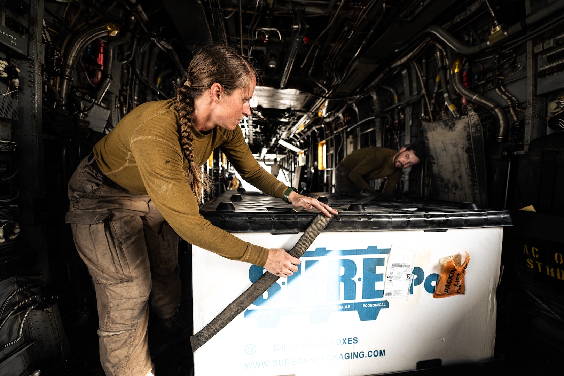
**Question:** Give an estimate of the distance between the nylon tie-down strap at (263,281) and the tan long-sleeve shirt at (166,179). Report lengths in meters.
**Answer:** Best guess: 0.46 m.

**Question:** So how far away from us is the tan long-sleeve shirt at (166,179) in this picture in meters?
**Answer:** I'd say 0.79 m.

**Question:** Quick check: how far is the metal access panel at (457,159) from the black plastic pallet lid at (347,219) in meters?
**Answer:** It comes to 1.34 m.

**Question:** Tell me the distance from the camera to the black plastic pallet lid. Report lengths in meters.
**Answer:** It's roughly 1.02 m from the lens.

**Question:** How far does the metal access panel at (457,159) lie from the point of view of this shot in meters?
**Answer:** 1.92 m.

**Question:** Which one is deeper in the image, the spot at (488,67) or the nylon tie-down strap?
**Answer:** The spot at (488,67) sits farther back.

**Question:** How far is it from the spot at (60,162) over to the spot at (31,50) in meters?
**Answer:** That's roughly 0.52 m.

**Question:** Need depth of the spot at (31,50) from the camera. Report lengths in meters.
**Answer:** The spot at (31,50) sits about 1.25 m away.

